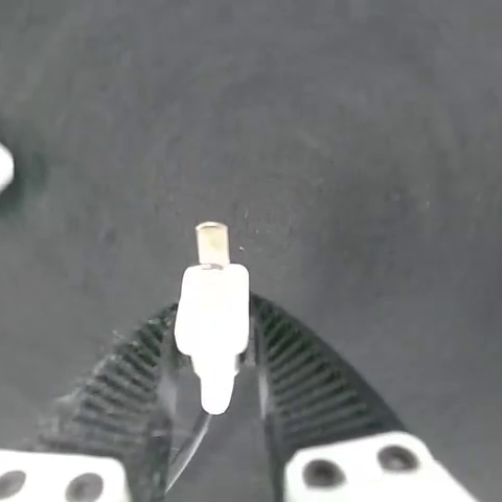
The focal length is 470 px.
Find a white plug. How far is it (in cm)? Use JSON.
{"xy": [211, 329], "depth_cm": 11.4}
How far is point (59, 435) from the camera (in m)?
0.081
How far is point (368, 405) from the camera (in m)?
0.090
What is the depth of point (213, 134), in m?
0.157
